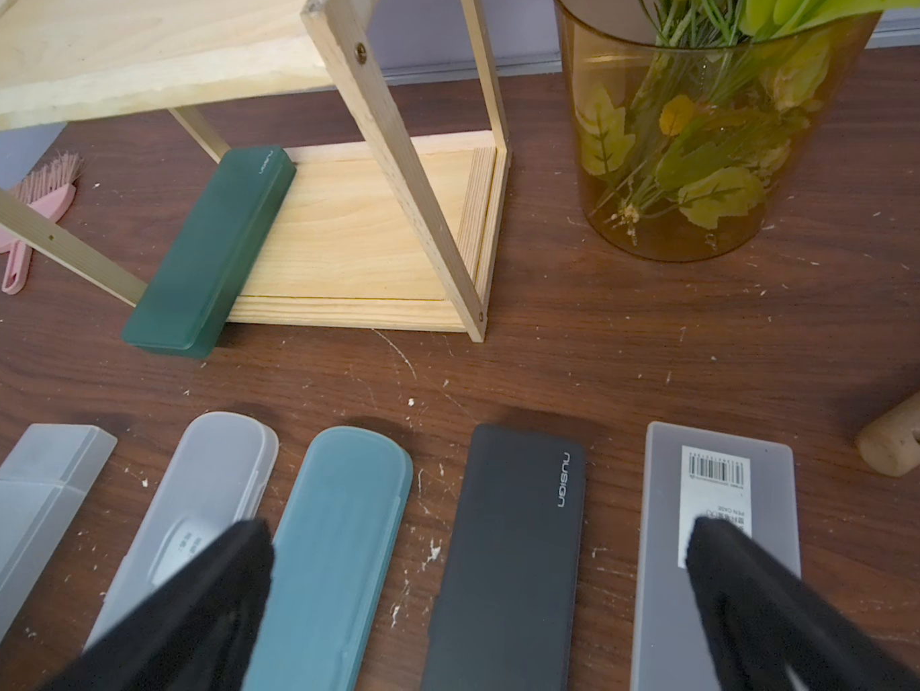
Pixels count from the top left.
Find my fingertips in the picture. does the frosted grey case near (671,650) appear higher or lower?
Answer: Lower.
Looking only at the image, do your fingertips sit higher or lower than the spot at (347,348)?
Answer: Lower.
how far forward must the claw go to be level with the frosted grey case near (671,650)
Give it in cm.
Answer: 5.7 centimeters.
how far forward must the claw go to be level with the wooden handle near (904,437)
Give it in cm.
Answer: 10.4 centimeters.
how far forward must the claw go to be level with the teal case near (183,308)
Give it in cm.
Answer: 26.6 centimeters.
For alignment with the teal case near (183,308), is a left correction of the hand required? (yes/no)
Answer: Yes.
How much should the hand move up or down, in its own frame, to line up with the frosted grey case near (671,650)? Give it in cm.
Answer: Down by 14.7 centimeters.
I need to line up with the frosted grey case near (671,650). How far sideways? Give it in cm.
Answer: Right by 9.9 centimeters.
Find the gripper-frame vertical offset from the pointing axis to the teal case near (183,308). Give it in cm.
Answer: Down by 9.5 centimeters.
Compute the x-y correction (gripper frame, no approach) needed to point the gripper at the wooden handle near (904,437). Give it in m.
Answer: Right by 0.215 meters, down by 0.069 meters.
